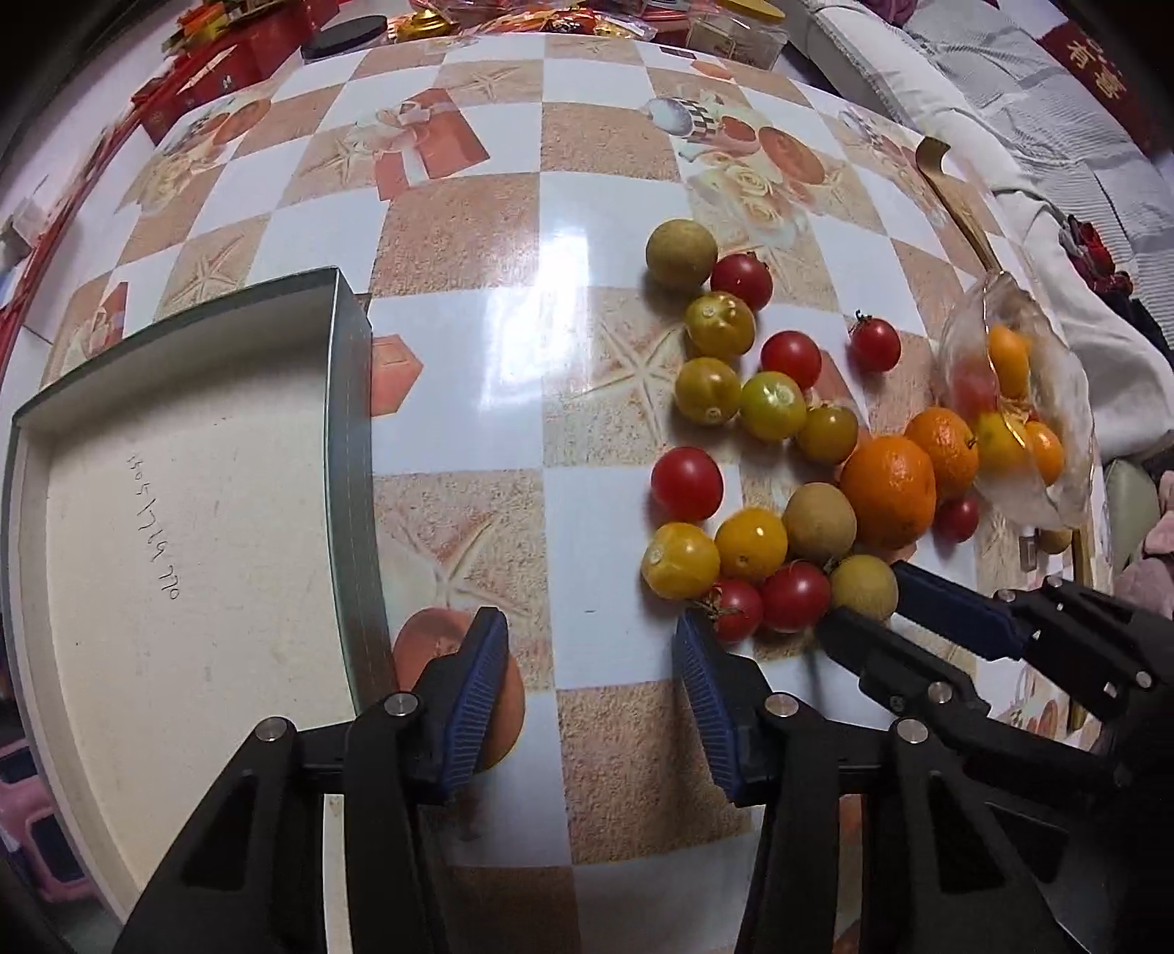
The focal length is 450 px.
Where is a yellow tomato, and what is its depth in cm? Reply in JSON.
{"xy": [752, 538], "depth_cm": 10.8}
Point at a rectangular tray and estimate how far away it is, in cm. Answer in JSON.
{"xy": [254, 428], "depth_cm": 10.7}
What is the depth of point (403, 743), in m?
0.066
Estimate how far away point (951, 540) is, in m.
0.125
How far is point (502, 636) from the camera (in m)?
0.107
